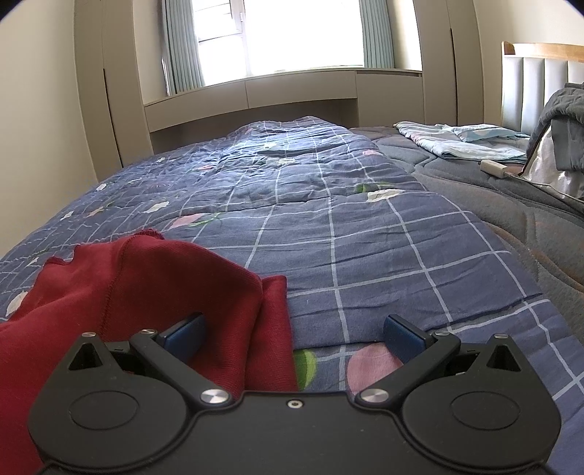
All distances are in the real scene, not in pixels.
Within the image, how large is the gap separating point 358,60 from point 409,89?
0.645m

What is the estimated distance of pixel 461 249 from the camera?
0.656 ft

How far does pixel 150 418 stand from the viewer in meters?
0.043

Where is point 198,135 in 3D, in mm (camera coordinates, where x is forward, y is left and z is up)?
(1773, 705, 846)

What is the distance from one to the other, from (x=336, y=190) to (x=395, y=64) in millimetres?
2131

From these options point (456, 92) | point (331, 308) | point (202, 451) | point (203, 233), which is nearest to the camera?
point (202, 451)

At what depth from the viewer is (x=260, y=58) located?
182.9cm

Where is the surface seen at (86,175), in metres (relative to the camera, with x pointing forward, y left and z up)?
(1.500, 1.520, 0.554)

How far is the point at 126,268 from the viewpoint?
0.145 meters

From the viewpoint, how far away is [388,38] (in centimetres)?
161.0

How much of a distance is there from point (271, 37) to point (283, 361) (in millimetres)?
2430

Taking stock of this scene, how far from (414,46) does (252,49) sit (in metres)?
1.275

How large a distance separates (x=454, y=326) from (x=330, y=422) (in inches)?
5.15

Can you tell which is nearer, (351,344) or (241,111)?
(351,344)

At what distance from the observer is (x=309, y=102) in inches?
63.33

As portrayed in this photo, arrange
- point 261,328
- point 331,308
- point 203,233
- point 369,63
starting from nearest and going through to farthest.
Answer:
point 261,328 → point 331,308 → point 203,233 → point 369,63

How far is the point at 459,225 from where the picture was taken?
22.7cm

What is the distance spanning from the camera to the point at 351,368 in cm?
13.2

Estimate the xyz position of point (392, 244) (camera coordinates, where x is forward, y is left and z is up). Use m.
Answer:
(0.224, -0.083, 0.006)

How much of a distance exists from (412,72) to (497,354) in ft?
6.420

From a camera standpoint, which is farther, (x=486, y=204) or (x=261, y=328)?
(x=486, y=204)

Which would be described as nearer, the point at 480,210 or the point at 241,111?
the point at 480,210

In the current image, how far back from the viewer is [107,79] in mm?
1270
